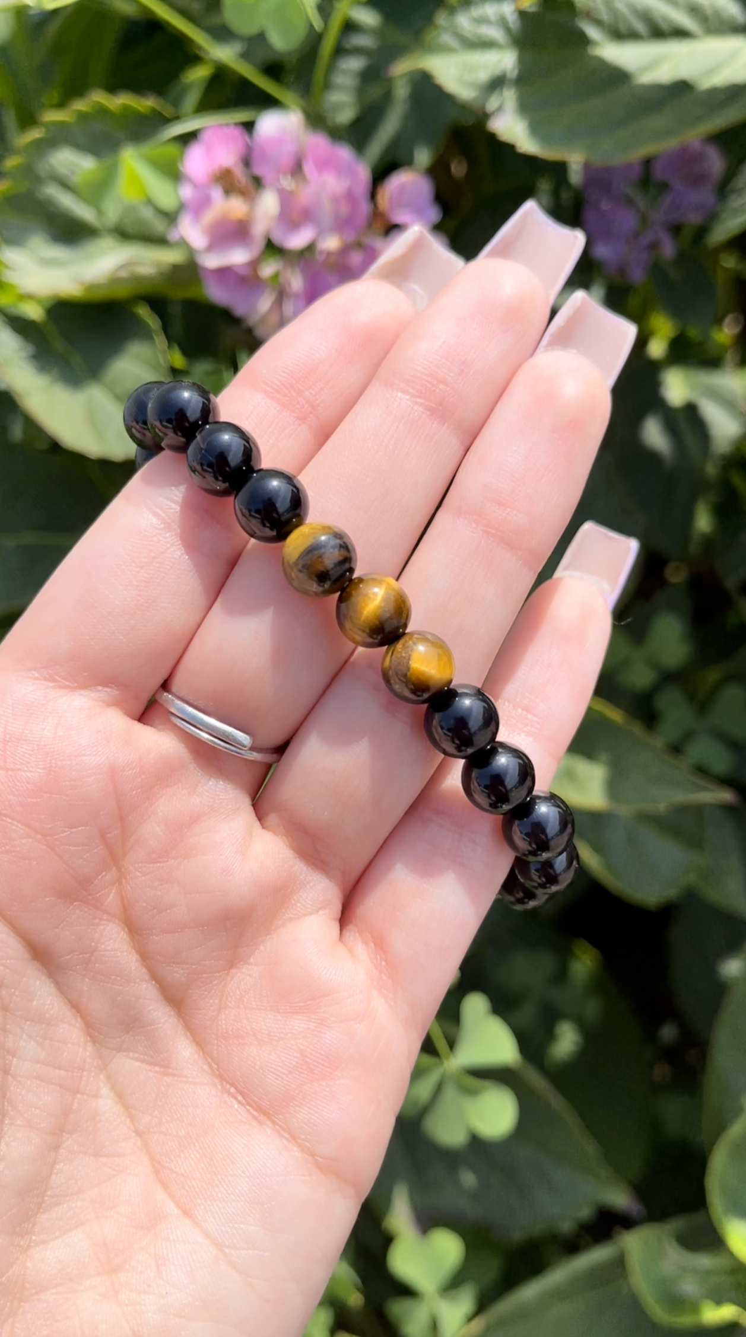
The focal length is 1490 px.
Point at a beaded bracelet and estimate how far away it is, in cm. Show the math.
Pixel: (365, 626)
Edges: (156, 381), (574, 875)
Span in the image = sqrt((574 - 156)**2 + (875 - 381)**2) = 647 px
True span ~ 7.7 cm
Depth = focal length * true span / span in the image = 1490 * 7.7 / 647 = 17.7 cm
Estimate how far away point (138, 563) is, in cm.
18.0
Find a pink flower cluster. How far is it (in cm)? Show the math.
Pixel: (288, 216)
Edges: (178, 223), (435, 202)
Span in the image = sqrt((435 - 178)**2 + (223 - 202)**2) = 258 px
True span ~ 3.5 cm
Depth = focal length * true span / span in the image = 1490 * 3.5 / 258 = 20.2 cm
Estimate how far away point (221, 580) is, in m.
0.18
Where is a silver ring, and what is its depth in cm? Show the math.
Pixel: (214, 729)
Edges: (155, 698), (274, 761)
Span in the image = sqrt((274 - 155)**2 + (761 - 698)**2) = 135 px
True span ~ 1.6 cm
Depth = focal length * true span / span in the image = 1490 * 1.6 / 135 = 17.7 cm
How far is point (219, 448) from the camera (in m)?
0.17
